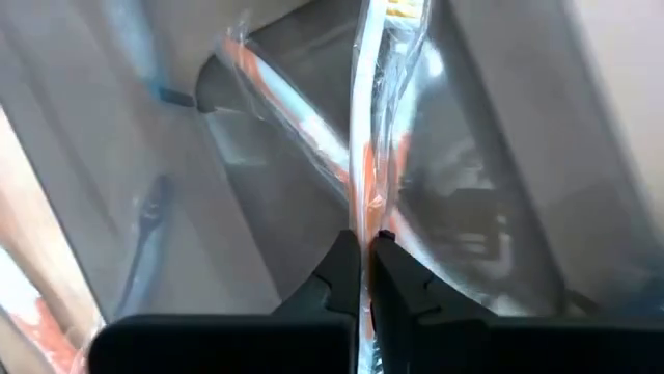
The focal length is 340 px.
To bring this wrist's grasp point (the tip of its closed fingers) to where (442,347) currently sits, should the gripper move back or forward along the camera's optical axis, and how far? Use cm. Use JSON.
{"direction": "back", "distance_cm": 6.0}

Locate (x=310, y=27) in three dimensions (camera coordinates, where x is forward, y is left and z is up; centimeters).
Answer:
(14.7, 1.0, 7.1)

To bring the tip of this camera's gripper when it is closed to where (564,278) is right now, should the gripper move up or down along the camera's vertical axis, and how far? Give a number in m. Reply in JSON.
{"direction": "down", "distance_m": 0.020}

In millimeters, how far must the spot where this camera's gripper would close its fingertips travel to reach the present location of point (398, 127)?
59

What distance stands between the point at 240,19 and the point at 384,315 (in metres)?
0.14

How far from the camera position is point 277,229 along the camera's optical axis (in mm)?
158

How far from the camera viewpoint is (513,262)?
0.14 meters

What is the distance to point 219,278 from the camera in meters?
0.17

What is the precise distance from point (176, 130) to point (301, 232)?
0.08 metres

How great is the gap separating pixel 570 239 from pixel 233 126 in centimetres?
15.5

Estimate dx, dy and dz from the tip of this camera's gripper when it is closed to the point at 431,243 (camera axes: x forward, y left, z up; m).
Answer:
(0.038, -0.033, -0.005)

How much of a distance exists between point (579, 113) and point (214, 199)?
0.16 meters

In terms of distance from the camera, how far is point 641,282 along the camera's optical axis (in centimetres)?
13.8

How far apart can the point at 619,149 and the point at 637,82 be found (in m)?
0.03

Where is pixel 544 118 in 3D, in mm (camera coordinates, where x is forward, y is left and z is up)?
(138, -88, 29)

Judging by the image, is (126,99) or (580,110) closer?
(580,110)

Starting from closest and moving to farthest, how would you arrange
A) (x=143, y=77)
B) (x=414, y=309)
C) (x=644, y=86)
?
(x=414, y=309) < (x=644, y=86) < (x=143, y=77)

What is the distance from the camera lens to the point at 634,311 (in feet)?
0.46

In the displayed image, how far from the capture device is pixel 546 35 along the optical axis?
135 mm

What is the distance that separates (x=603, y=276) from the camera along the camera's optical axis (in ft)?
0.46

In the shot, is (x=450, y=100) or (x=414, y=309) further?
(x=450, y=100)

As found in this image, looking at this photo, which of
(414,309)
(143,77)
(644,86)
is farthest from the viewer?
(143,77)

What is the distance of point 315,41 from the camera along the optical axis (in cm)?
14.8

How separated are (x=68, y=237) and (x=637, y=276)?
267mm

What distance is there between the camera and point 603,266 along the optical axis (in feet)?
0.46

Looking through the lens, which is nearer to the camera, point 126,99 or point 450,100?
point 450,100

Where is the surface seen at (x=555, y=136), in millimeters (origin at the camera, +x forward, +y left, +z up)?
(138, -92, 22)
